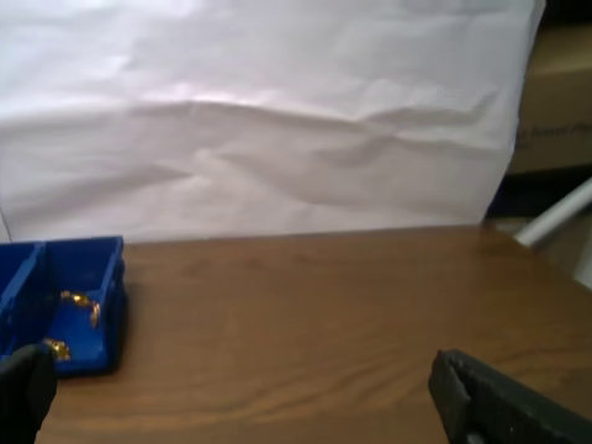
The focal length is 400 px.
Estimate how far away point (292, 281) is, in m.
0.545
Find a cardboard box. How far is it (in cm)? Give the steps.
Location: (582, 91)
Endpoints: (575, 26), (575, 165)
Span in the image = 165 - 26 = 139 px
Real span: about 23.5 cm
Depth = focal length * real span / span in the image = 400 * 23.5 / 139 = 67.6 cm
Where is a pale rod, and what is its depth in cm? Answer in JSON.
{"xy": [582, 196], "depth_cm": 69.6}
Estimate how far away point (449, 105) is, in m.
0.592
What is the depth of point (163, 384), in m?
0.398
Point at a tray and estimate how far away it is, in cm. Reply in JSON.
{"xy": [95, 267], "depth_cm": 51.2}
